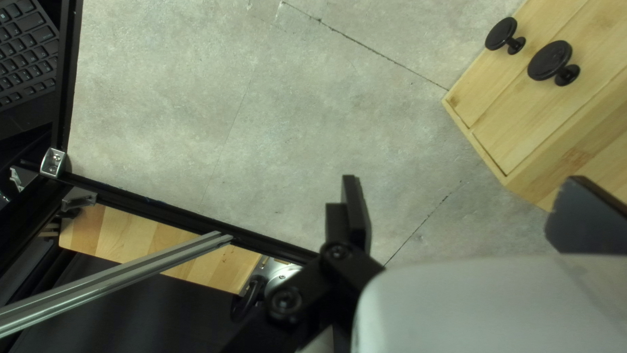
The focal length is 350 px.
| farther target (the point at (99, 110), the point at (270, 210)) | the point at (270, 210) |
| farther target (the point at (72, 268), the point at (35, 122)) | the point at (72, 268) |
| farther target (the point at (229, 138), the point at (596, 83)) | the point at (229, 138) |
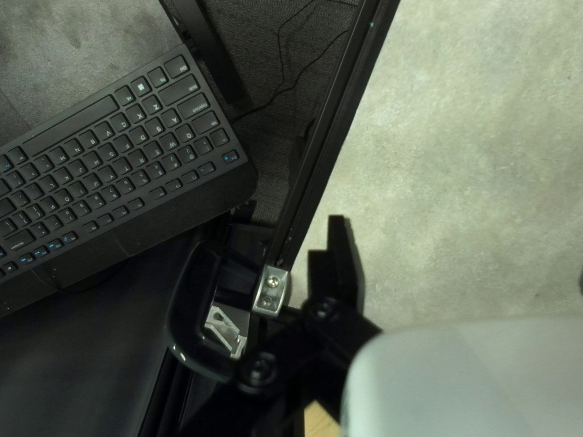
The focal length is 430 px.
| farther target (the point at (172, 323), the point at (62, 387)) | the point at (62, 387) |
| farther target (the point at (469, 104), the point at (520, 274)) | the point at (520, 274) |
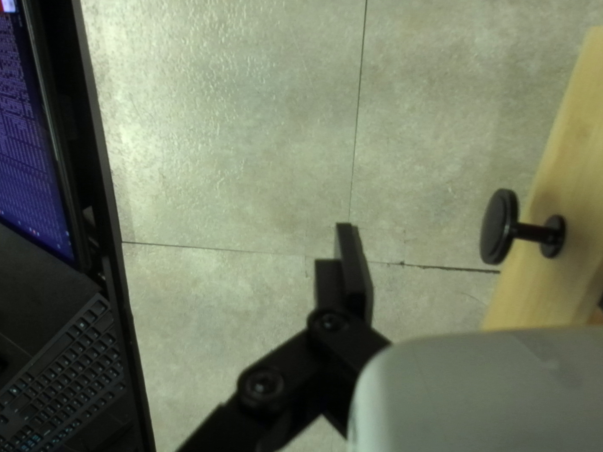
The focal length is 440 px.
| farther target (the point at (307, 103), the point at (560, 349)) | the point at (307, 103) |
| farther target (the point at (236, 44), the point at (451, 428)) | the point at (236, 44) |
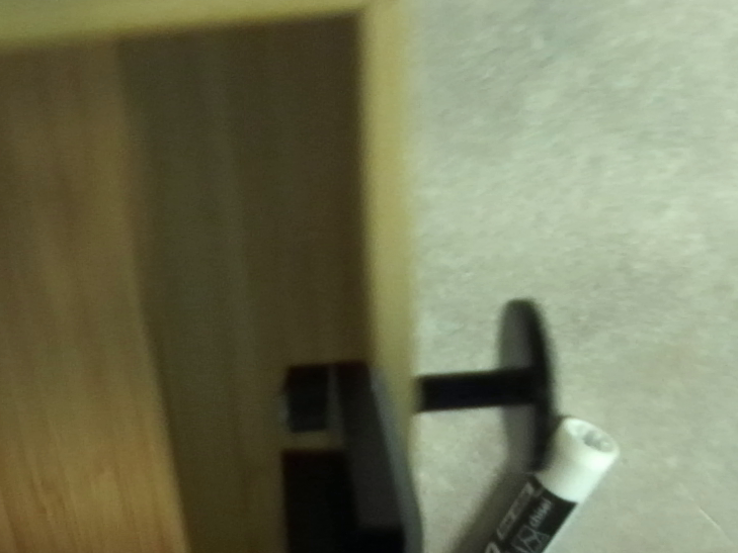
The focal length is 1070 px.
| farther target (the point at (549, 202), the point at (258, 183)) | the point at (549, 202) |
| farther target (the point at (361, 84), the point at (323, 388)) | the point at (323, 388) |
